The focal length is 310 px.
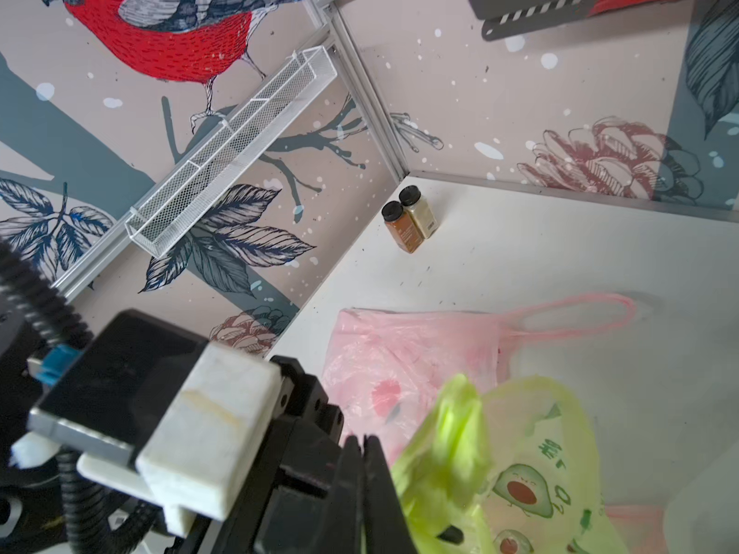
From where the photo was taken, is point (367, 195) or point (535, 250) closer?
point (535, 250)

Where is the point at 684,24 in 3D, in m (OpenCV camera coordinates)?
(0.362, -0.272, 0.368)

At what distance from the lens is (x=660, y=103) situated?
1.422 ft

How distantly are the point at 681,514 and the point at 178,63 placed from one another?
0.803 metres

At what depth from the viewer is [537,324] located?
1.554ft

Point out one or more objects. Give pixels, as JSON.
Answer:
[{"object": "ribbed black hose", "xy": [6, 264]}]

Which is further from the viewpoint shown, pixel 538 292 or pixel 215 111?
pixel 215 111

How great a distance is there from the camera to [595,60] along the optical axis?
0.444m

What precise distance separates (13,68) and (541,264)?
2.672 feet

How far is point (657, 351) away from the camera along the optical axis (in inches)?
15.41

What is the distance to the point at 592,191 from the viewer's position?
577 mm

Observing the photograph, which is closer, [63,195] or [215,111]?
[63,195]

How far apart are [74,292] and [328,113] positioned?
1.917 feet

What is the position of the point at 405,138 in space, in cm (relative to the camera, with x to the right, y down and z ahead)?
(9.2, -33.3, 80.1)

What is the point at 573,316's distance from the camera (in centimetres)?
45.7

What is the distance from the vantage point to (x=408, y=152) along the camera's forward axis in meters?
0.833

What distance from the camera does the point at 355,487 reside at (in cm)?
7.4

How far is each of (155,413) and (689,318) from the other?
0.547m
